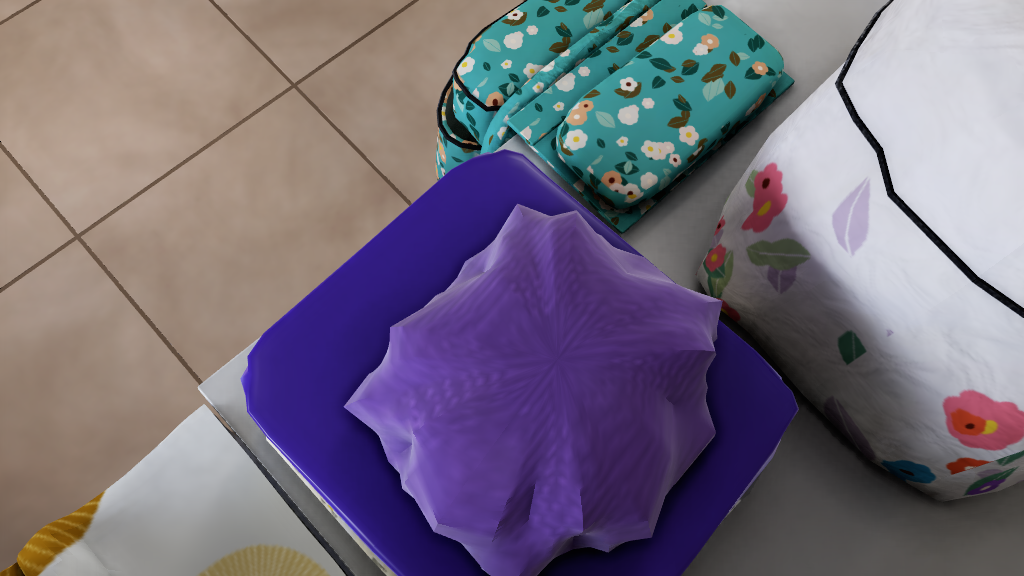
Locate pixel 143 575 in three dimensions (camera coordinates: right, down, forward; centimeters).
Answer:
(-24.9, 19.5, 58.9)

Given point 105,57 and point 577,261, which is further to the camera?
point 105,57

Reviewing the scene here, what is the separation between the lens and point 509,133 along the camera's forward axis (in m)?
0.753

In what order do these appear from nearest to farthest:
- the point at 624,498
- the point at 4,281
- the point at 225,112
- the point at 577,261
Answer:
the point at 624,498
the point at 577,261
the point at 4,281
the point at 225,112

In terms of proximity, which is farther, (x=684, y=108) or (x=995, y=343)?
(x=684, y=108)

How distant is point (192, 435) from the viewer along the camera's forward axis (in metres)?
0.622

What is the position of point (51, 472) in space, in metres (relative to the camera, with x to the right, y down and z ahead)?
(-0.710, 0.284, 1.341)

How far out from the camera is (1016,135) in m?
0.402

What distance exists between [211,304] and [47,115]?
0.485 meters

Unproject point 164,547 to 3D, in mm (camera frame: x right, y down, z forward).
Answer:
(-238, 178, 596)

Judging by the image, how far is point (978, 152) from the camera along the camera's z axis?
415mm

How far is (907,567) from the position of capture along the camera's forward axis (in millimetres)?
622

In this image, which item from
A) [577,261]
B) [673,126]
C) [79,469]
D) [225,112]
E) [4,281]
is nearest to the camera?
[577,261]

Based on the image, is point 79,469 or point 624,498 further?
point 79,469

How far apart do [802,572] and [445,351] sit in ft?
1.077

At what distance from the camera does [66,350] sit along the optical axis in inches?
55.54

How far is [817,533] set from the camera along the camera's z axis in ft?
2.056

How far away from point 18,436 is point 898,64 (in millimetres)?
1375

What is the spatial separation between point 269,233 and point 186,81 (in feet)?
1.157

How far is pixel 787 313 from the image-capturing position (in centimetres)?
60.0

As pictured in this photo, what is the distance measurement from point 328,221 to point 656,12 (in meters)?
0.879

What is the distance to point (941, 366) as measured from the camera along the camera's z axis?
0.507 meters

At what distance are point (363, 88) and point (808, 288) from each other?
1.216 m
